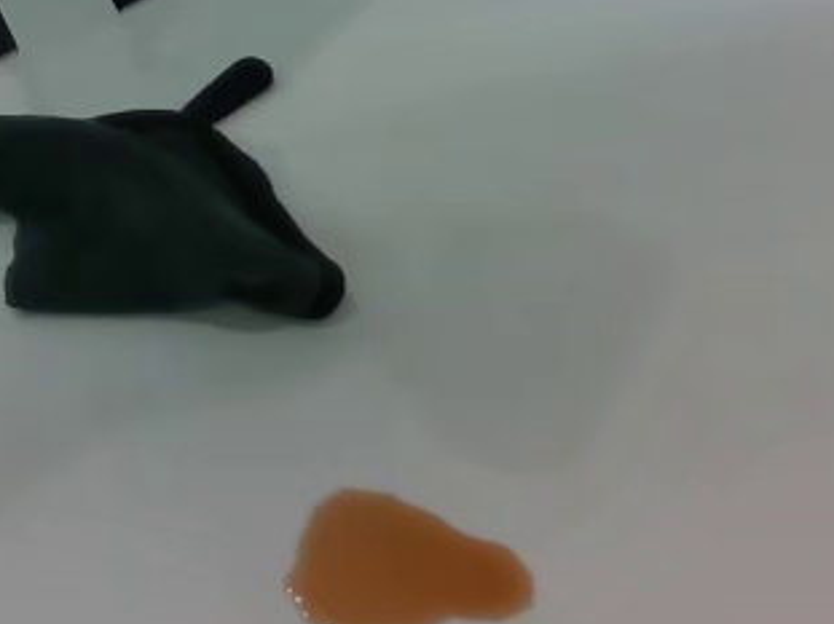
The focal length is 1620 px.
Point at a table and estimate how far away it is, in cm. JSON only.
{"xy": [693, 14], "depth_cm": 57.1}
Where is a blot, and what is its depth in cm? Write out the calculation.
Position in the image: (403, 563)
Opposite edges: (293, 563), (524, 563)
Size in the image = 524 - 293 = 231 px
Actual size: about 5.3 cm
Depth = focal length * actual size / size in the image = 1620 * 5.3 / 231 = 37.2 cm
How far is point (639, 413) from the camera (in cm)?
41.4
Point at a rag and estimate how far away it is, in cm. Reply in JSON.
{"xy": [124, 215], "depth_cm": 44.8}
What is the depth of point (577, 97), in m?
0.532
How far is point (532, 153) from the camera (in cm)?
50.8
